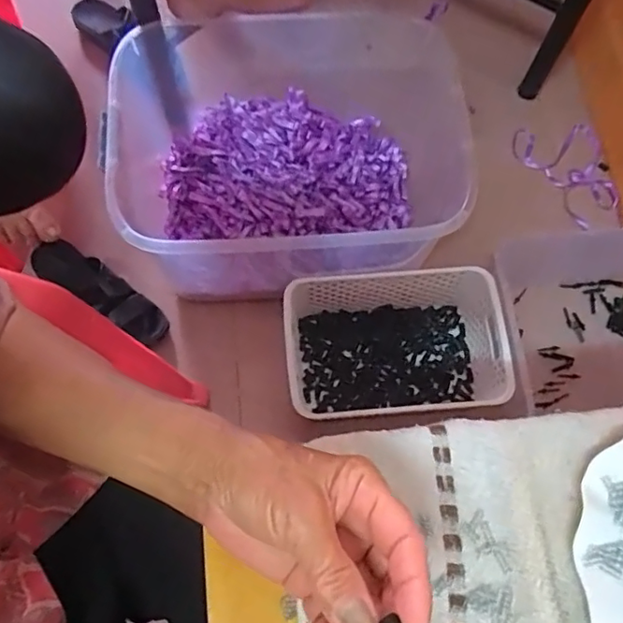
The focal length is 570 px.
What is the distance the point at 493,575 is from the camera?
0.34 m

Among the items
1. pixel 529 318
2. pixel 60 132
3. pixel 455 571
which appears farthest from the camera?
pixel 529 318

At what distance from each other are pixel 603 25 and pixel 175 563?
1040mm

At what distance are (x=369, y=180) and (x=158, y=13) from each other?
37.9cm

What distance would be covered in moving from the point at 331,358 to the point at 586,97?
2.203ft

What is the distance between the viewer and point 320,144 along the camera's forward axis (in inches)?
35.42

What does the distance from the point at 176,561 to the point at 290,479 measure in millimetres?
279

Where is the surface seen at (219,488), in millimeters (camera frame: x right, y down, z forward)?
(-47, 90, 281)

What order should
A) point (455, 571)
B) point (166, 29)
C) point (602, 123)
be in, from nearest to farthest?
point (455, 571)
point (166, 29)
point (602, 123)

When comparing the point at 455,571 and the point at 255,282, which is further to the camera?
the point at 255,282

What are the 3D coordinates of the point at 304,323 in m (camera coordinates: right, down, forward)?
(-0.011, 0.019, 0.897)

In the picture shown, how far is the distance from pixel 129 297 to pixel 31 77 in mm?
434

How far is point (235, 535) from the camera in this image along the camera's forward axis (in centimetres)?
29.3

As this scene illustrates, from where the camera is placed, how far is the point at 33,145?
0.48m

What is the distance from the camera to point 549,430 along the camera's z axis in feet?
1.21

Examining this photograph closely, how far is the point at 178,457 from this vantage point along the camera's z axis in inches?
11.84

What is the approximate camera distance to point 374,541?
277 mm

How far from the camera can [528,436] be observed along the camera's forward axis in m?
0.37

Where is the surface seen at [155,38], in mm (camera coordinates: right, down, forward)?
(-218, -381, 822)

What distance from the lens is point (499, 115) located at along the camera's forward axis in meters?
1.12

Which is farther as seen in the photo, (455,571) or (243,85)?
(243,85)

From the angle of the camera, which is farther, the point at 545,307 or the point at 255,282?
the point at 545,307

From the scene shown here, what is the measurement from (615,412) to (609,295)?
0.64 m
